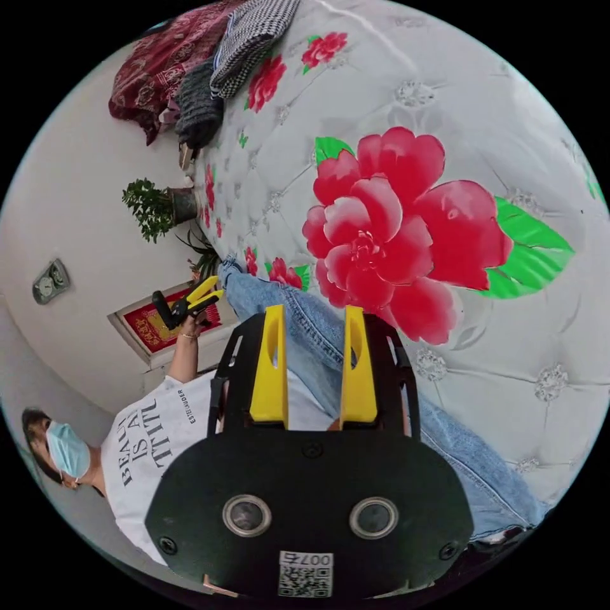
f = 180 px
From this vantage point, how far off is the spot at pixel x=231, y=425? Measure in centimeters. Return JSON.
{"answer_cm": 5.6}
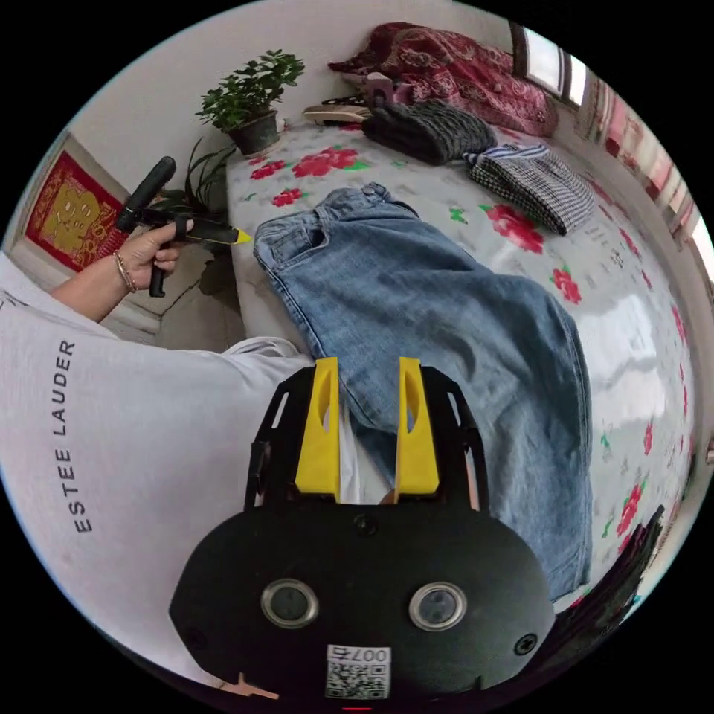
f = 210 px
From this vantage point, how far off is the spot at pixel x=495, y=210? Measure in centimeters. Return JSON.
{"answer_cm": 33.0}
